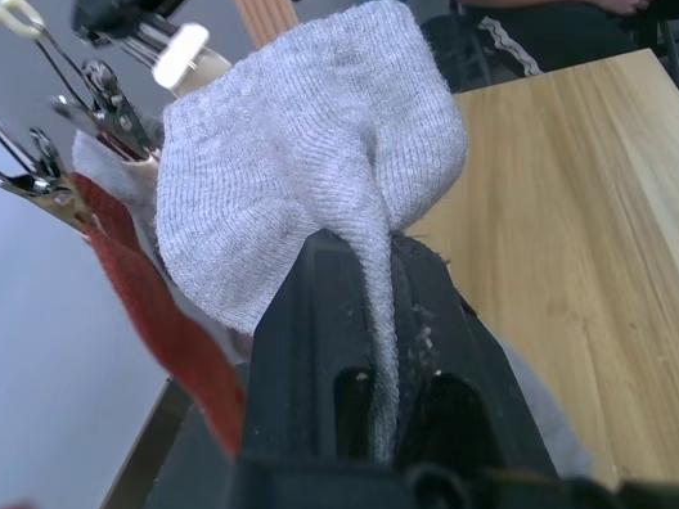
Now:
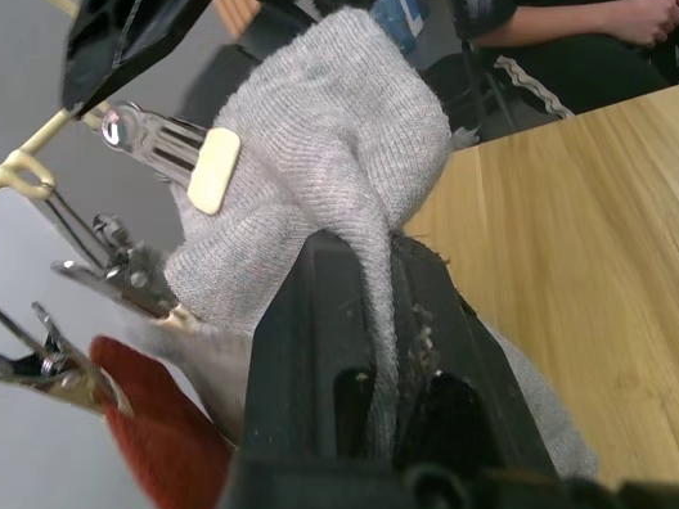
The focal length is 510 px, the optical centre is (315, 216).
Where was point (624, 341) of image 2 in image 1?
[560, 273]
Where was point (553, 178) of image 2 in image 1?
[518, 129]
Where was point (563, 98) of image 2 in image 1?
[541, 62]
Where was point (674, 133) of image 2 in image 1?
[633, 92]
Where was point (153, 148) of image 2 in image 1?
moved
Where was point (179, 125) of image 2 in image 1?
moved
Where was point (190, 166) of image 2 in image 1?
moved
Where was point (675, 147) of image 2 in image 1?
[632, 105]
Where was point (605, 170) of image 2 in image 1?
[565, 123]
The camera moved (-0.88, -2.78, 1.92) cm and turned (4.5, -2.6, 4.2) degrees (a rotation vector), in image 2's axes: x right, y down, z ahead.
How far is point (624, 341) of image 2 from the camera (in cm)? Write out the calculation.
Same point in image 1: (560, 273)
Lens distortion: small
With the camera's turn undone = (560, 273) rotated by (-4.5, 2.6, -4.2) degrees = (597, 296)
Shift in y = 296 - 341 = -45 px
Pixels from centre = 296 - 216 = 80 px
Depth = (focal length * move down - pixels from centre * move ahead) / shift = (510 * (-2.78) - 80 * 1.92) / (-45) = (-1417.8 - 153.6) / (-45) = -1571.4 / (-45) = 34.9 cm
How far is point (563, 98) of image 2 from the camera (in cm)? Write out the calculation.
Same point in image 1: (541, 62)
Lens distortion: small
With the camera's turn undone = (541, 62) rotated by (-4.5, 2.6, -4.2) degrees = (553, 85)
Shift in y = 85 - 98 = -13 px
Pixels from centre = 85 - 216 = -131 px
Depth = (focal length * move down - pixels from centre * move ahead) / shift = (510 * (-2.78) - (-131) * 1.92) / (-13) = (-1417.8 - (-251.52)) / (-13) = -1166.28 / (-13) = 89.7 cm
